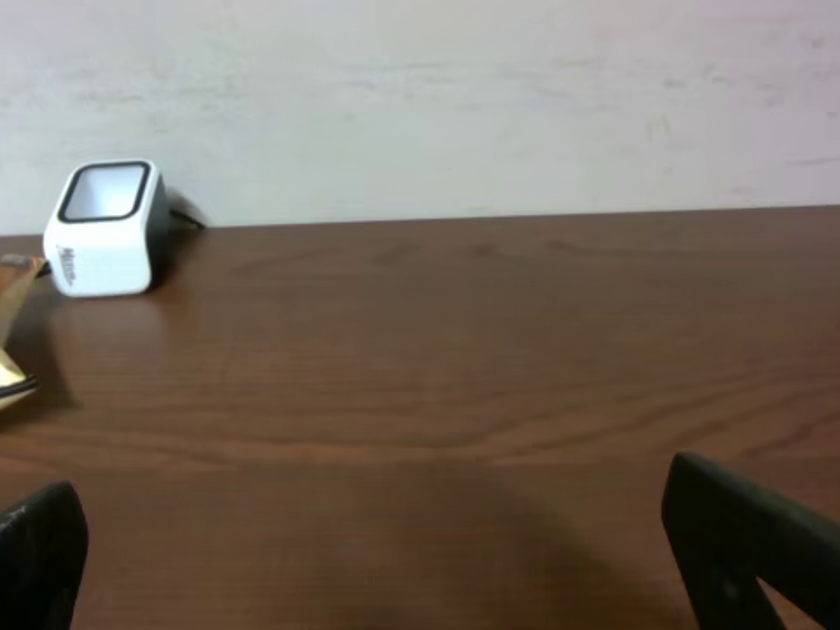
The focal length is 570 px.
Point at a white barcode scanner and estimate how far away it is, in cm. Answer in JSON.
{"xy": [109, 224], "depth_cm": 47.3}
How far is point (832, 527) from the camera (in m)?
0.068
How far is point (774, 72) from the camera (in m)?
0.522
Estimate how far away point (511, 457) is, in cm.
31.5
